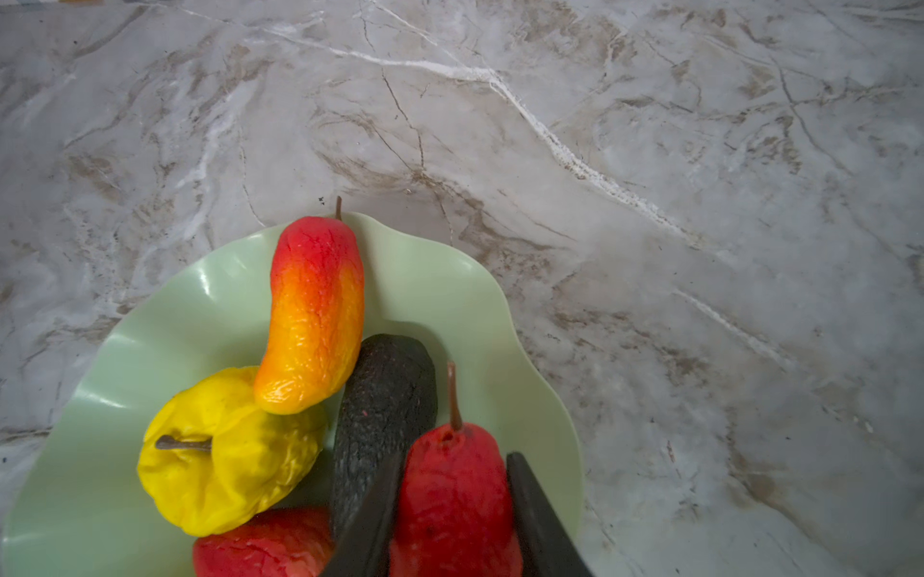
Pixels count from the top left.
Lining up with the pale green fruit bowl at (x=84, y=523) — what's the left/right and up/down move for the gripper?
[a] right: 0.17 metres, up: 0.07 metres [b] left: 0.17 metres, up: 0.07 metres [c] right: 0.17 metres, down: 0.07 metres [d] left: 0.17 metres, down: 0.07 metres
[d]
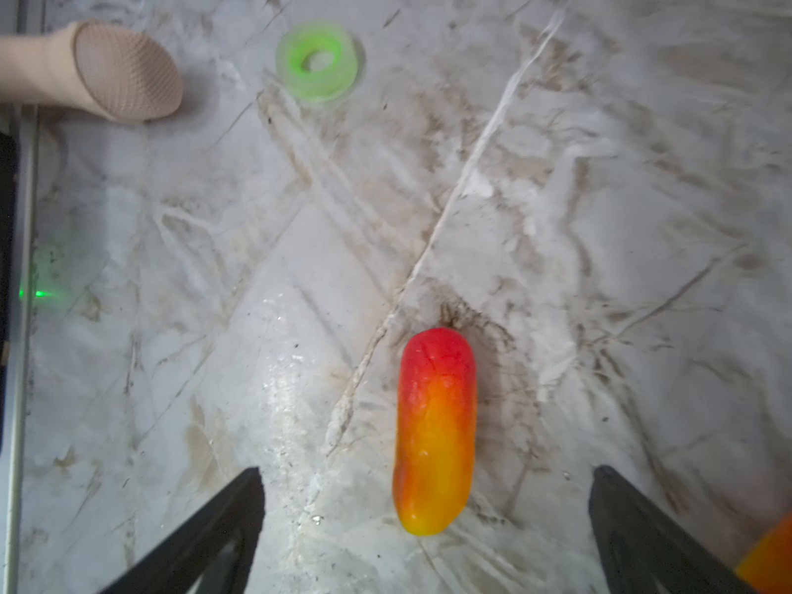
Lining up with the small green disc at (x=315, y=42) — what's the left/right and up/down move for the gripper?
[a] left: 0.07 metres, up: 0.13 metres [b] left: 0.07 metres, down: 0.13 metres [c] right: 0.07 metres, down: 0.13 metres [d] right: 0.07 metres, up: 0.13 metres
[a]
